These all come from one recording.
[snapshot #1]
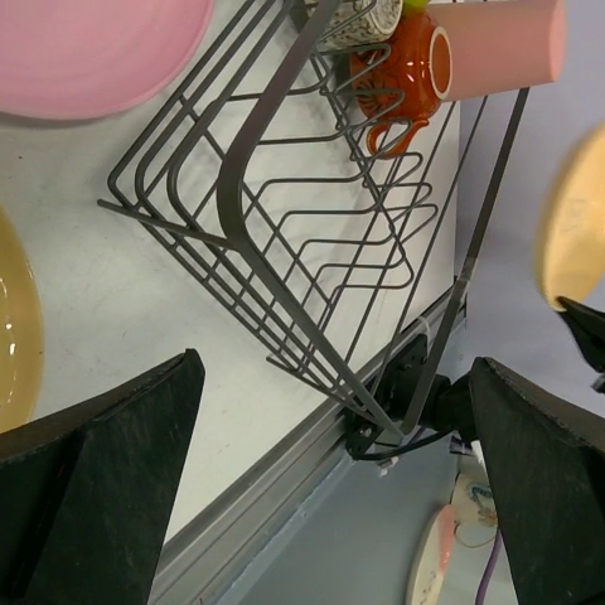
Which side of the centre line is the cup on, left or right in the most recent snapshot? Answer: right
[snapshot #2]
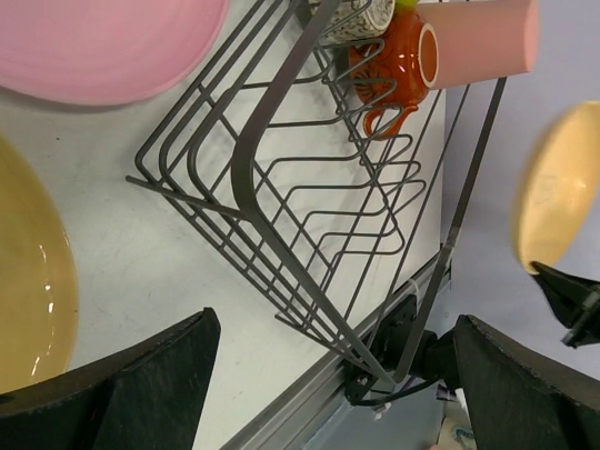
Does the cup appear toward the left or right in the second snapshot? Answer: right
